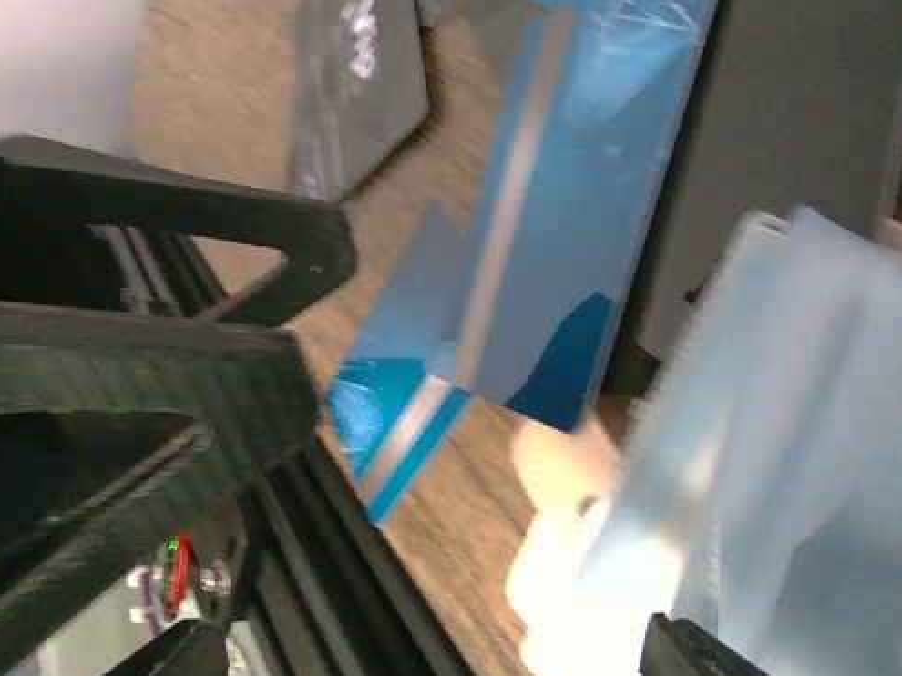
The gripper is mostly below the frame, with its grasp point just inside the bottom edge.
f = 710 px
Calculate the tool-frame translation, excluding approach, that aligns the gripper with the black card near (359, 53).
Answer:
Left: 0.024 m, up: 0.077 m.
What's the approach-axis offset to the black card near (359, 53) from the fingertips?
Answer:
0.177 m.
